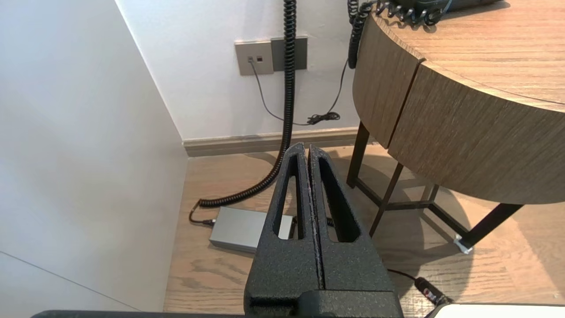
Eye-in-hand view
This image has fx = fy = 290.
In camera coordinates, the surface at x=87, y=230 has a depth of 43.8 cm.
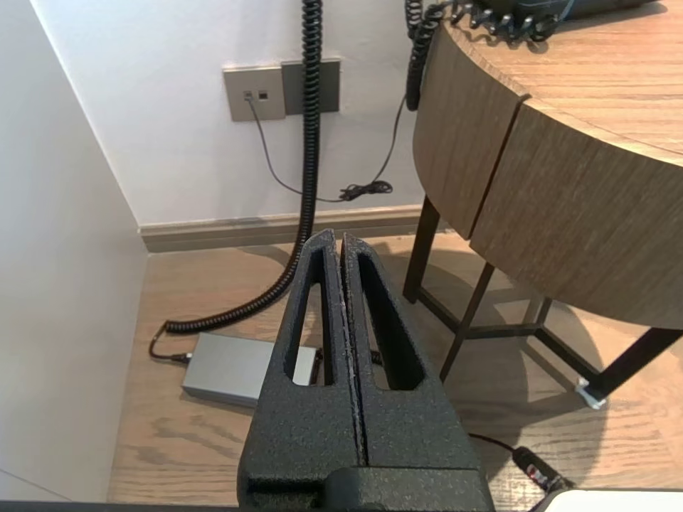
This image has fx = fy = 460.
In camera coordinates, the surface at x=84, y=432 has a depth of 59.1 cm.
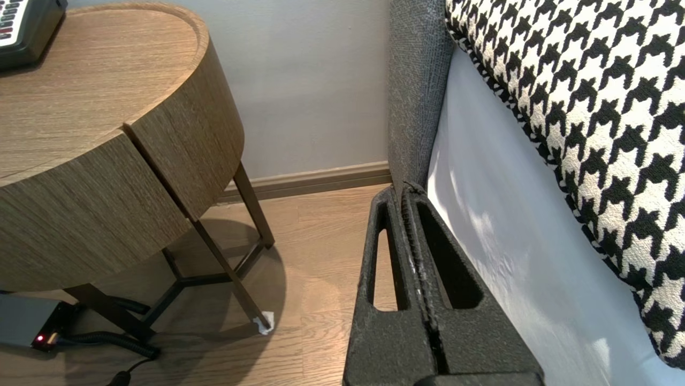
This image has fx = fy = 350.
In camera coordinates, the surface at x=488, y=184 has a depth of 33.6 cm.
